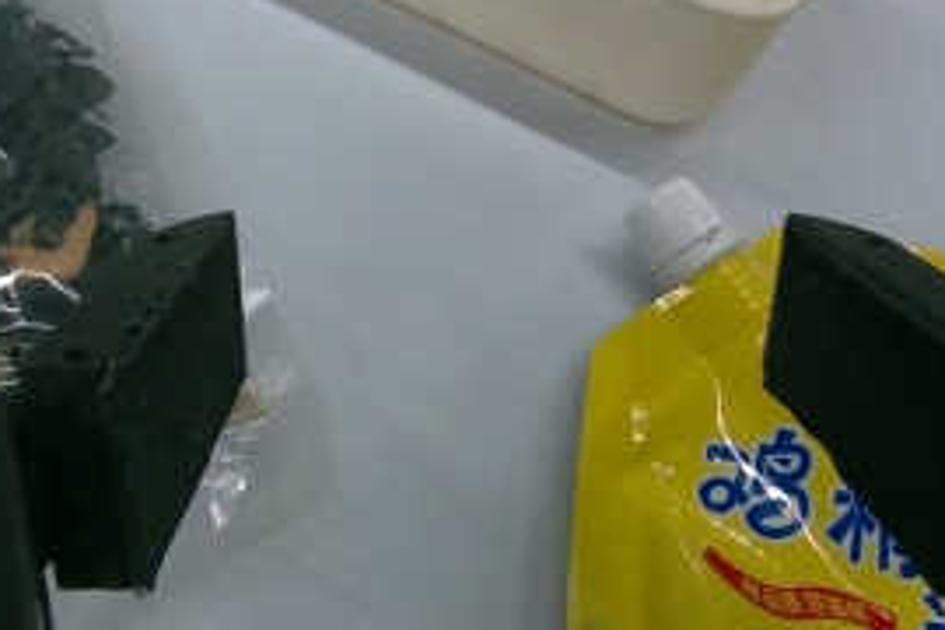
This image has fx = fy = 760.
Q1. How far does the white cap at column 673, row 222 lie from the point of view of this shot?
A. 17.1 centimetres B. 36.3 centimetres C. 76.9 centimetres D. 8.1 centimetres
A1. A

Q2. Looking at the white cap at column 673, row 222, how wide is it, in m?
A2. 0.019 metres

